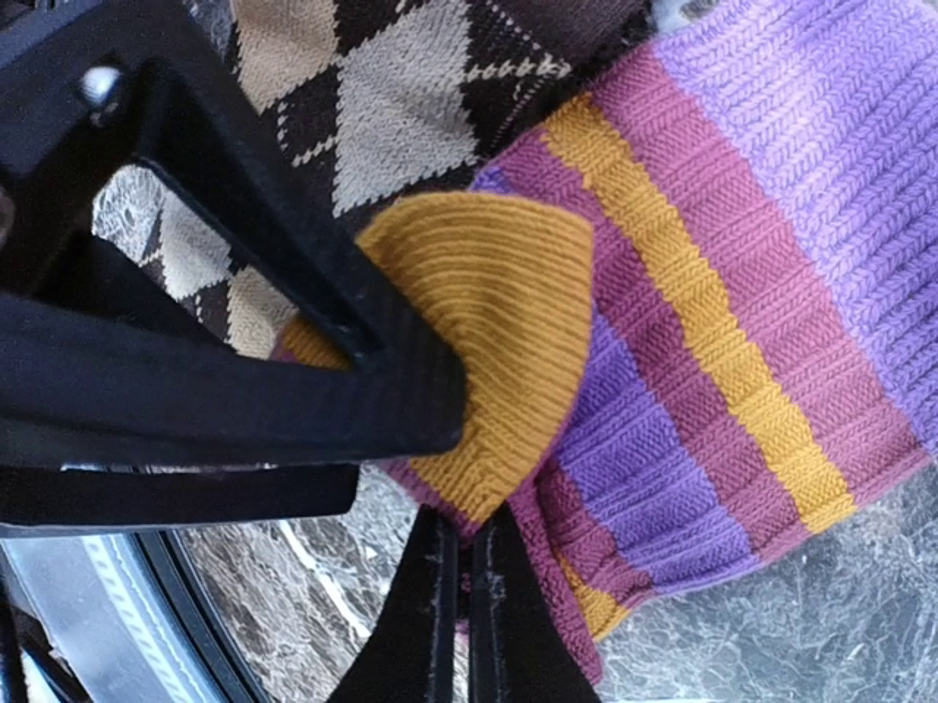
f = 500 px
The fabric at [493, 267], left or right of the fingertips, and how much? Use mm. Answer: right: 4 millimeters
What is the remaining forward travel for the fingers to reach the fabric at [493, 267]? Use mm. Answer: approx. 13 millimeters
